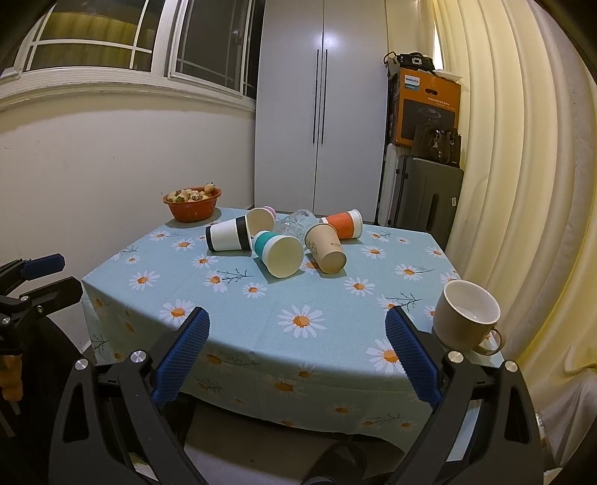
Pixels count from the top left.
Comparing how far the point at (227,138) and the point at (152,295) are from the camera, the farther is the point at (227,138).
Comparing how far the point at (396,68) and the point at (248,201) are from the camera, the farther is the point at (248,201).
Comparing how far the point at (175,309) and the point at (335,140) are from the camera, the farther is the point at (335,140).
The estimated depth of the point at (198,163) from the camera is 1.101 m.
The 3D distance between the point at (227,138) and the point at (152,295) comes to 1.301 m.
